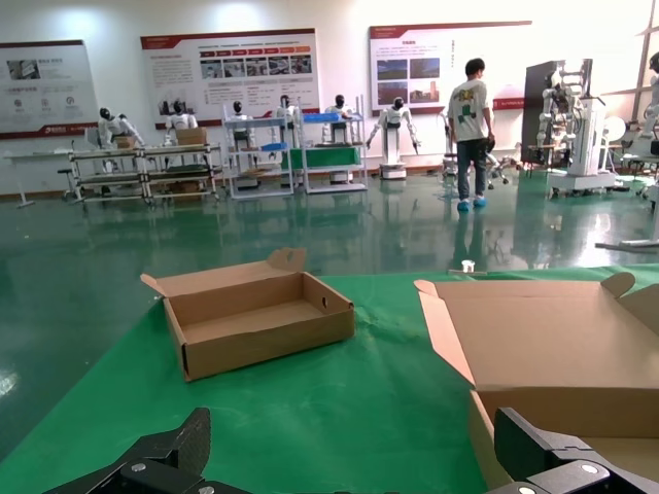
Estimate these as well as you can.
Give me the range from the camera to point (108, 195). 536.0 centimeters
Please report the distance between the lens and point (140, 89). 539.2 centimeters
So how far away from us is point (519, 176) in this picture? 545.0 centimeters
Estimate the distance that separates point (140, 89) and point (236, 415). 593.9 centimeters
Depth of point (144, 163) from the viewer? 508.4 centimeters
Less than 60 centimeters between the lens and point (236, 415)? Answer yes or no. yes
